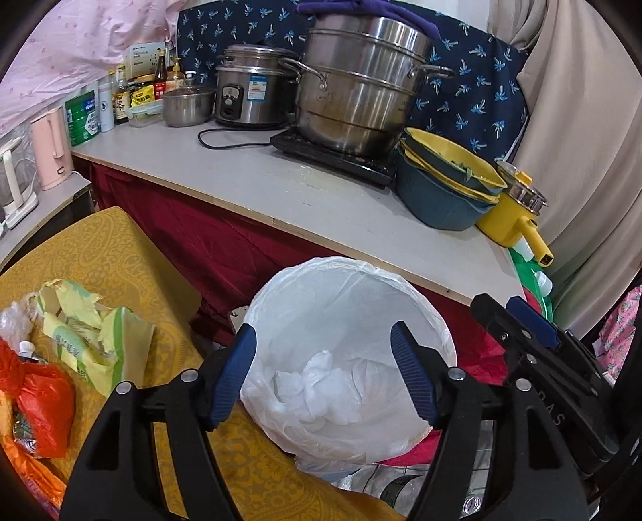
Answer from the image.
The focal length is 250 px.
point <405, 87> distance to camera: 37.9 centimetres
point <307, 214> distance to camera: 37.6 centimetres
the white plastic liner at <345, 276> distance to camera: 34.2 centimetres
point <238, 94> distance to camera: 52.2 centimetres
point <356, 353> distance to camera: 43.7 centimetres
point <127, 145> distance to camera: 47.1 centimetres
